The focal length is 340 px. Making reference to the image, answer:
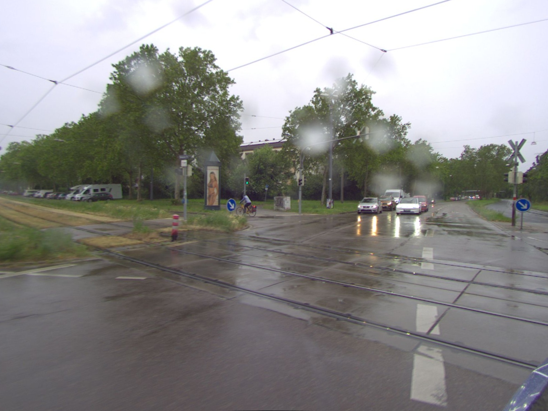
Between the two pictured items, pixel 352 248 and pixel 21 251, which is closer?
pixel 21 251

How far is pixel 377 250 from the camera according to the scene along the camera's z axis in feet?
30.2

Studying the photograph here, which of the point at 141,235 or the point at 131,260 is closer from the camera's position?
the point at 131,260

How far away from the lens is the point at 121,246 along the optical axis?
30.2ft

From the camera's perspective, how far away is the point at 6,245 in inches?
271

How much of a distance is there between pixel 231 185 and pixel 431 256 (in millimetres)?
47894

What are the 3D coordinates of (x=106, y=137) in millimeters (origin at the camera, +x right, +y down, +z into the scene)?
(-19764, -7769, 39846)

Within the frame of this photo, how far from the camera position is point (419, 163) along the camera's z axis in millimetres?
57819

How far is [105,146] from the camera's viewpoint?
144 feet

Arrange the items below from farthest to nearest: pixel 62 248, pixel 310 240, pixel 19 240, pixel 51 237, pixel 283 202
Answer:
pixel 283 202 > pixel 310 240 > pixel 62 248 > pixel 51 237 > pixel 19 240

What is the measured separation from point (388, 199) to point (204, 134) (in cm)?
2162

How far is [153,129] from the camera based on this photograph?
3197 centimetres

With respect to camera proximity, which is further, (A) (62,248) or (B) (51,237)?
(A) (62,248)

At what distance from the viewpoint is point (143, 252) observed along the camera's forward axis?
27.2 feet

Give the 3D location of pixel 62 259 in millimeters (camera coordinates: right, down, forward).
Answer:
(-4581, 1123, 7343)

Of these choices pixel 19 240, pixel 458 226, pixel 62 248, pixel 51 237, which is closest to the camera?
pixel 19 240

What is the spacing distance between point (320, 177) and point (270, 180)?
19.8m

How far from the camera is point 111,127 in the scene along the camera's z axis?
1582 inches

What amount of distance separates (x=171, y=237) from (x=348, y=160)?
33621 millimetres

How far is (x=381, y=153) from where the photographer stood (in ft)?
155

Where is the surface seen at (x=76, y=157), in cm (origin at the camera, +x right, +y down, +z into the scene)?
(-3292, -774, 5635)

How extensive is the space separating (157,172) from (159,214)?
3989cm

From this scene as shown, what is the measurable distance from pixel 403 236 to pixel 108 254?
917 centimetres
